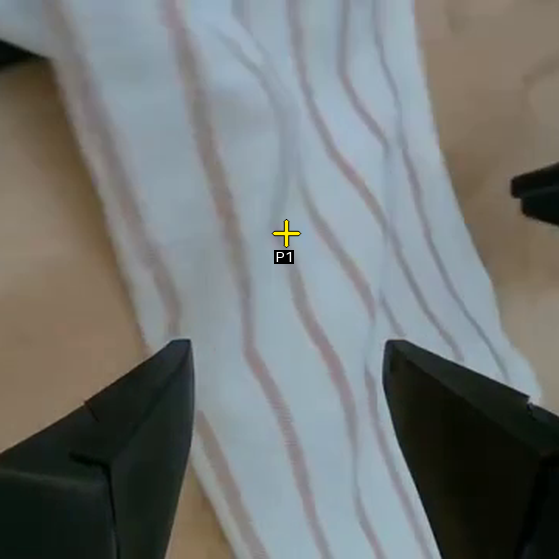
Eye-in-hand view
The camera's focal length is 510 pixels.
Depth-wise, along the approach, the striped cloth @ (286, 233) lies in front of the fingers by 124 millimetres.
